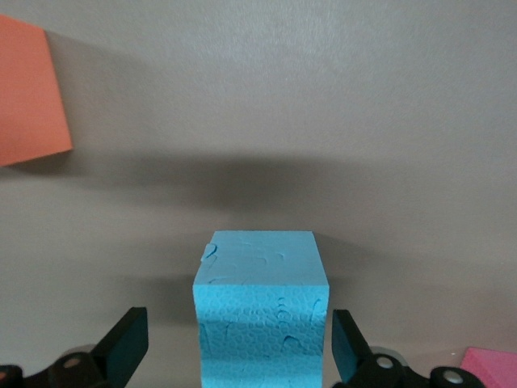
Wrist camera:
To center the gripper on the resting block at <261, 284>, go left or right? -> right
